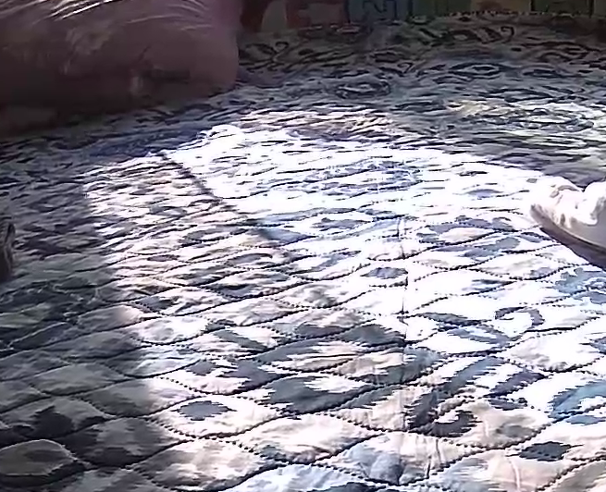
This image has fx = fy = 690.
Estimate how far from the lens the spot at pixel [143, 67] is.
1. 2.9 m
2. 1.4 m
3. 6.3 m
2.

Estimate how far from the lens the spot at pixel [274, 284] is.
1. 0.6 m
2. 1.2 m
1.

Estimate how far from the lens the spot at pixel [399, 88] is.
1. 1.3 m
2. 2.7 m
1.

Estimate how far from the lens the spot at pixel [306, 217] is.
1. 0.3 m
2. 0.7 m
2.

Estimate how far from the lens the spot at pixel [439, 365] is.
1. 0.5 m
2. 0.2 m
3. 0.1 m
4. 1.0 m
1.

Estimate how far from the lens the spot at pixel [27, 91] is.
1. 4.5 m
2. 1.4 m
3. 2.0 m
4. 3.0 m
2.

